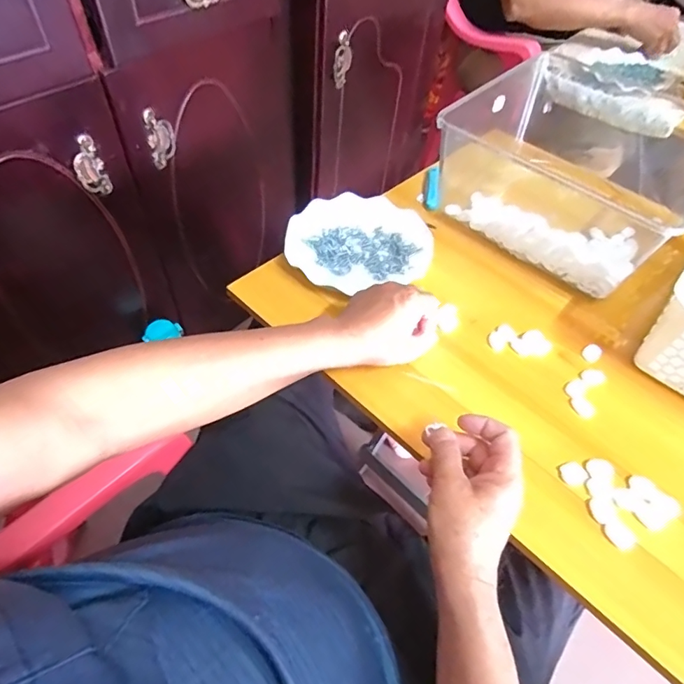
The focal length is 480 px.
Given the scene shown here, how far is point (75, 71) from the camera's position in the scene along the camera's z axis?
565mm

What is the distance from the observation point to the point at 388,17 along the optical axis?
871 millimetres

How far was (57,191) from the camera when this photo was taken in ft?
2.099

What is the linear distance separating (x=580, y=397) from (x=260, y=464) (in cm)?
34.3

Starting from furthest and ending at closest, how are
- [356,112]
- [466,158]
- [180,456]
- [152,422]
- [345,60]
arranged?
[356,112] → [345,60] → [466,158] → [180,456] → [152,422]

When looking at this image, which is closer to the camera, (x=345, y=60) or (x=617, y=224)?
(x=617, y=224)

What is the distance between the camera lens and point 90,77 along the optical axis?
58.4 centimetres

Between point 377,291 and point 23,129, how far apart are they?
0.460 m

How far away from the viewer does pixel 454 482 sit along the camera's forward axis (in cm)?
36.6

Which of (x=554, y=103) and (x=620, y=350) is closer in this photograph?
(x=620, y=350)

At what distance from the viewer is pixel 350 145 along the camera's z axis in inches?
42.73

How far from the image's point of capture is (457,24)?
115.6cm

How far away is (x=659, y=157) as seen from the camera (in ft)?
3.722

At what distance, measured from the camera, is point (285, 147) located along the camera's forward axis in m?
0.967

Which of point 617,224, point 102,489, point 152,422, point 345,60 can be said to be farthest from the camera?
point 345,60

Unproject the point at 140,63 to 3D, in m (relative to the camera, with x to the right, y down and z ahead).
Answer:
(-0.265, -0.365, 0.627)

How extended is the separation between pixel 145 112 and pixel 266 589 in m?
0.636

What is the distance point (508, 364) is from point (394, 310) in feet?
0.534

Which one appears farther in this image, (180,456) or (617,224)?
(617,224)

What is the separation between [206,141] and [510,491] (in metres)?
0.686

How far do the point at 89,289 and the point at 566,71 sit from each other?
40.00 inches

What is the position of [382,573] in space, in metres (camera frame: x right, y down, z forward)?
(0.037, 0.211, 0.434)

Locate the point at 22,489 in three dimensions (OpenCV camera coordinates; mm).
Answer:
(-200, 93, 299)
